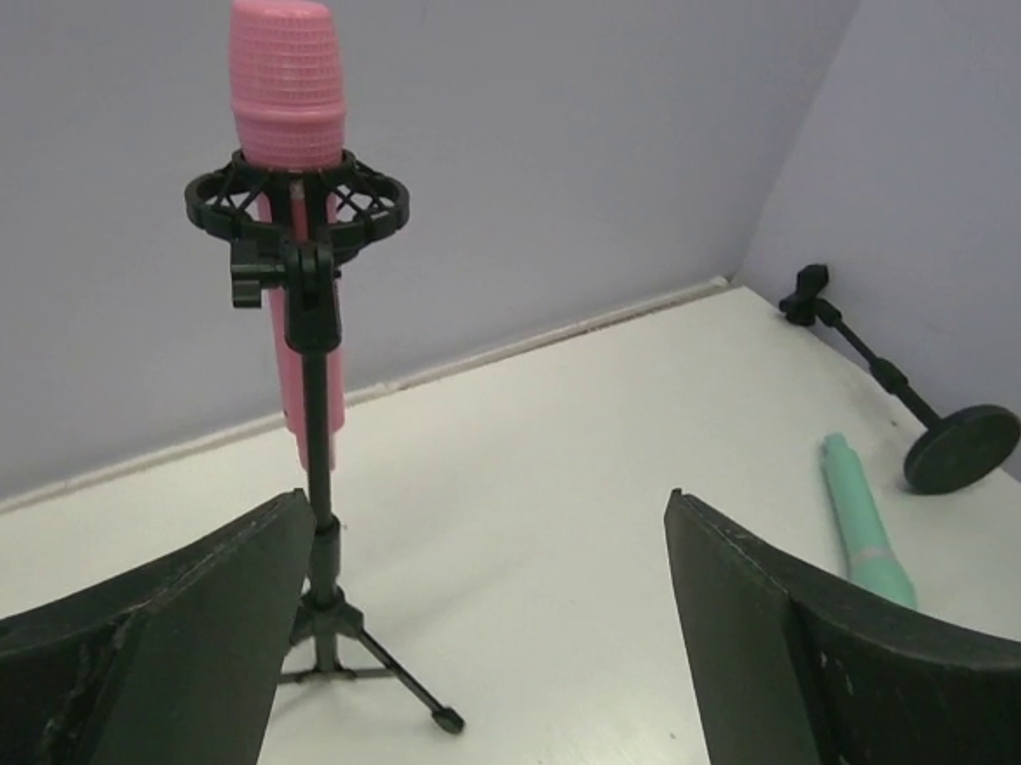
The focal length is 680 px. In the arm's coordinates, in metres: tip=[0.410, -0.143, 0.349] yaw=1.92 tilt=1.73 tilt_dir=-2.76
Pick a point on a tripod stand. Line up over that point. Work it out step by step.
Tripod stand: at (265, 257)
Going straight down, the gripper lands: below the picture
Error right in the picture ≈ -0.081 m
Error up in the picture ≈ 0.121 m
Picture right, in the arm's axes = (cos(yaw), sin(yaw)) = (cos(1.92), sin(1.92)) = (-0.342, 0.940)
Picture up, in the arm's axes = (-sin(yaw), cos(yaw)) = (-0.940, -0.342)
Move = error right × picture right + error up × picture up = -0.081 × (-0.342, 0.940) + 0.121 × (-0.940, -0.342) = (-0.086, -0.118) m
New position = tip + move = (0.410, -0.143) + (-0.086, -0.118) = (0.324, -0.261) m
Length of the move = √((-0.086)² + (-0.118)²) = 0.146 m
Lined up before moving (within 0.02 m)? 0.146 ≥ 0.02, so no
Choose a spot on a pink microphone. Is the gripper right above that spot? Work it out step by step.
Pink microphone: at (286, 61)
Going straight down, the gripper lands: below the picture
Error right in the picture ≈ -0.087 m
Error up in the picture ≈ 0.180 m
Picture right, in the arm's axes = (cos(yaw), sin(yaw)) = (cos(1.92), sin(1.92)) = (-0.342, 0.940)
Picture up, in the arm's axes = (-sin(yaw), cos(yaw)) = (-0.940, -0.342)
Move = error right × picture right + error up × picture up = -0.087 × (-0.342, 0.940) + 0.180 × (-0.940, -0.342) = (-0.139, -0.143) m
New position = tip + move = (0.410, -0.143) + (-0.139, -0.143) = (0.271, -0.286) m
Length of the move = √((-0.139)² + (-0.143)²) = 0.199 m
Lined up (within 0.02 m)? 0.199 ≥ 0.02, so no
